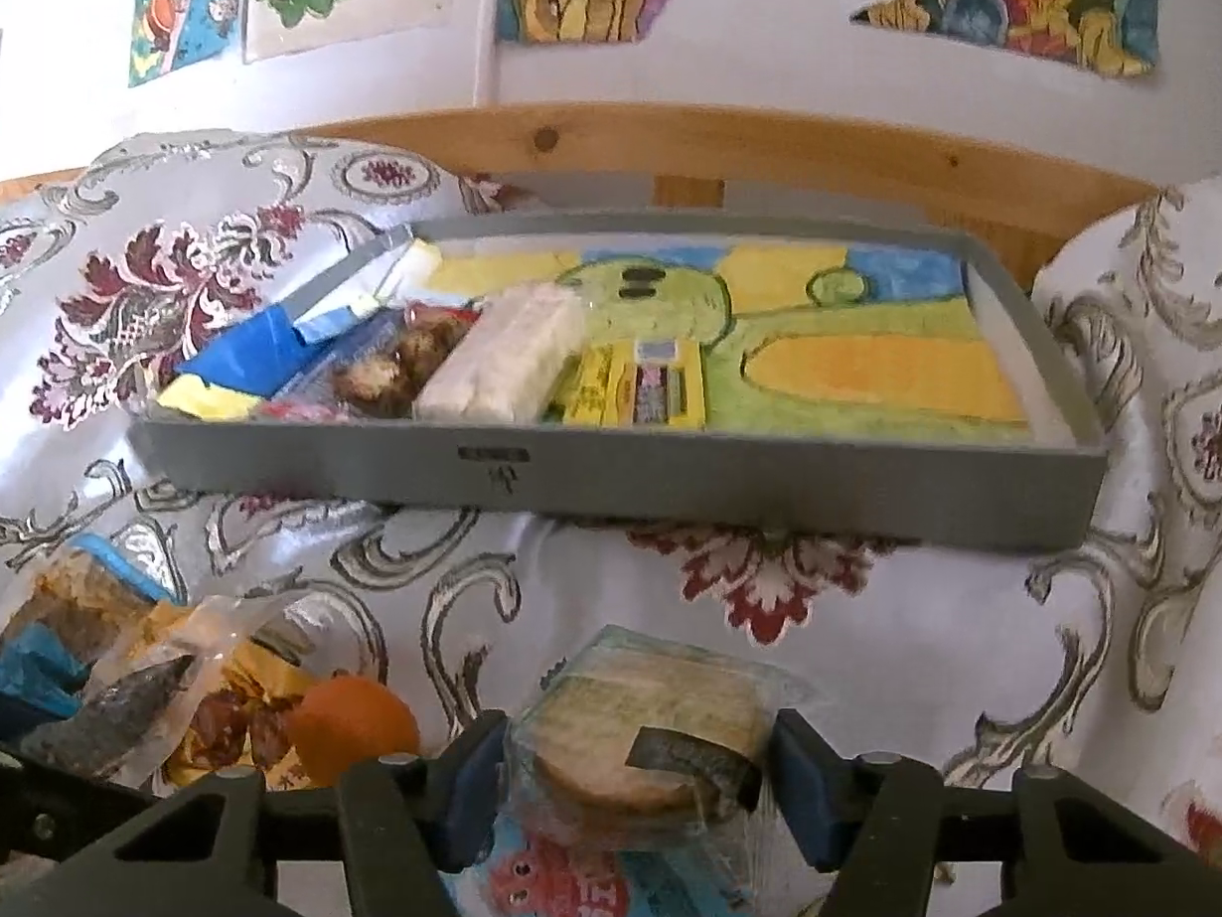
Hey, how wide's the round cake pack? I need it in centimetres. Reply in plain English.
Best guess: 4.6 cm.

Which one is closer to the lens, the tray or the round cake pack, in this image? Reply in plain English.
The nearer one is the round cake pack.

